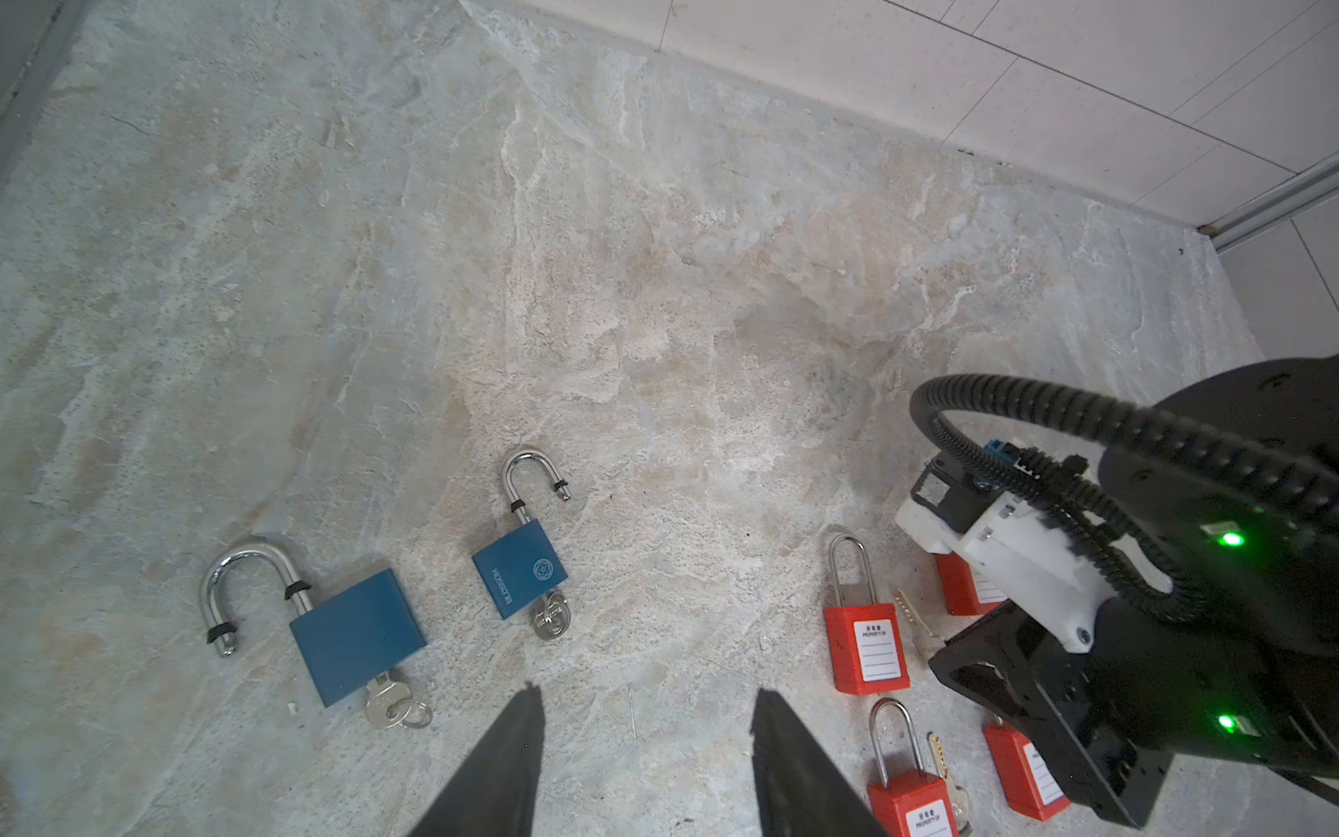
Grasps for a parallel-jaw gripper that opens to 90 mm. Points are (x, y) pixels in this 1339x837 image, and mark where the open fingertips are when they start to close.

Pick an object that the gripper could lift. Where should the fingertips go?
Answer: [[287, 714], [411, 547]]

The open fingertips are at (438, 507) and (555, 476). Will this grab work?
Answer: No

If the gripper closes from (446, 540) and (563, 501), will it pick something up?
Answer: No

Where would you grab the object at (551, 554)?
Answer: [[466, 603], [569, 538]]

